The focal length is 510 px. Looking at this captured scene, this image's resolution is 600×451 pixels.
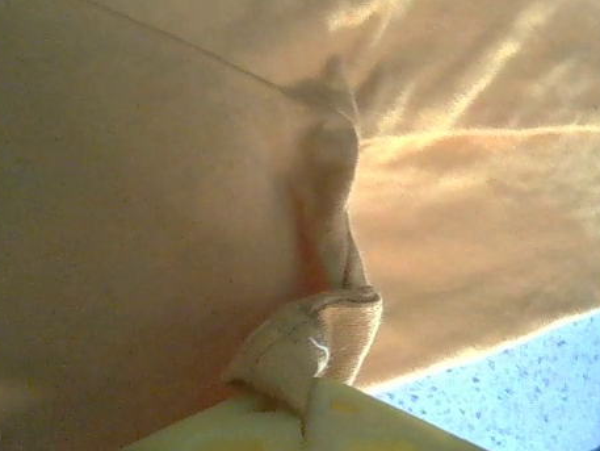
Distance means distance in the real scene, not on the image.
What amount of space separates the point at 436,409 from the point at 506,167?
11.2 centimetres

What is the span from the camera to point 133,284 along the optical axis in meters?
0.12

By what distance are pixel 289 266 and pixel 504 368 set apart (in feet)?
0.53

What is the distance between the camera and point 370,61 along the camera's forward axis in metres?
0.15

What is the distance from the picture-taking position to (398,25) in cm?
15.1

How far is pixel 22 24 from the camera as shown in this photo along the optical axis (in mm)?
103

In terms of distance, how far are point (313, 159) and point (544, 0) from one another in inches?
4.28

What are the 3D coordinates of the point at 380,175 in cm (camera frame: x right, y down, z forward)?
(2.5, -1.6, 16.2)

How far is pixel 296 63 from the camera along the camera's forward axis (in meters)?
0.14

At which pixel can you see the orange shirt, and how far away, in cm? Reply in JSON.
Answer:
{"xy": [469, 103], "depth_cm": 17.5}

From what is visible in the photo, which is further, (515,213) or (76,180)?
(515,213)

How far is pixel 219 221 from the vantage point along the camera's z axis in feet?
0.43

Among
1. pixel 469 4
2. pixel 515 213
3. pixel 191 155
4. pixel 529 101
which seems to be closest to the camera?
pixel 191 155

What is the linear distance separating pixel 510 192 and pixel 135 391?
0.16 m

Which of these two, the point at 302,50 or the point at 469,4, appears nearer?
the point at 302,50

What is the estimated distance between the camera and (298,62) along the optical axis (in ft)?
0.46

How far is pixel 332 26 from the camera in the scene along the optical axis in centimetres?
14.0

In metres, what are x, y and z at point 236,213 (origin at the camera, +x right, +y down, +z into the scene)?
(-0.016, -0.003, 0.133)
